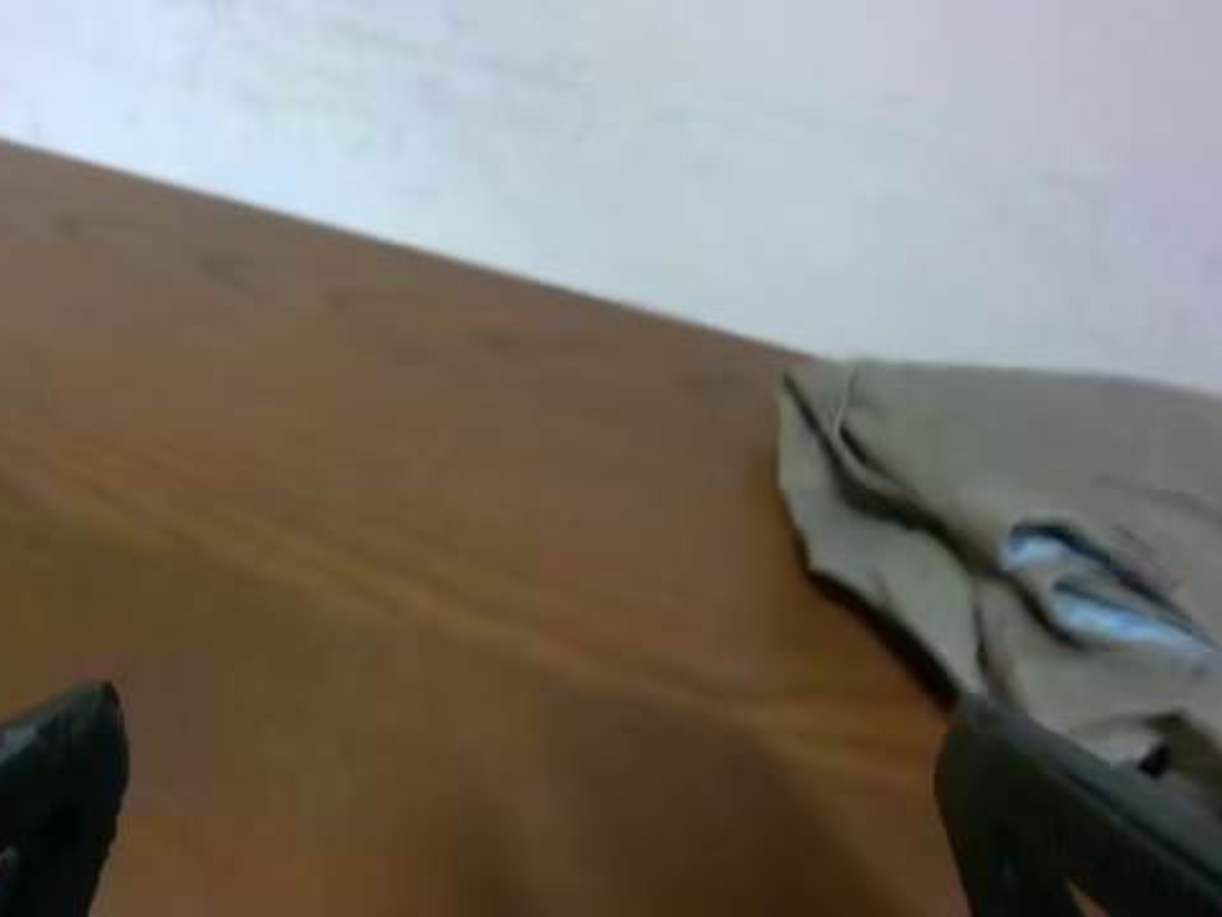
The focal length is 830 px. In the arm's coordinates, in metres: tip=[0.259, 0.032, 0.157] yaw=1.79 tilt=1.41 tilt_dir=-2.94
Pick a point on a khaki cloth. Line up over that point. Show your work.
Khaki cloth: pixel (1169, 500)
Where the gripper would land: below the image
Offset right in the image ≈ 0.327 m
Offset up in the image ≈ 0.263 m
Image right, in the arm's axes = (cos(yaw), sin(yaw)) = (cos(1.79), sin(1.79)) = (-0.217, 0.976)
Image up, in the arm's axes = (-sin(yaw), cos(yaw)) = (-0.976, -0.217)
Move = offset right × image right + offset up × image up = 0.327 × (-0.217, 0.976) + 0.263 × (-0.976, -0.217) = (-0.328, 0.262) m
New position = tip + move = (0.259, 0.032) + (-0.328, 0.262) = (-0.069, 0.294) m
Length of the move = √((-0.328)² + 0.262²) = 0.420 m
Lined up already (within 0.02 m)? 0.420 ≥ 0.02, so no
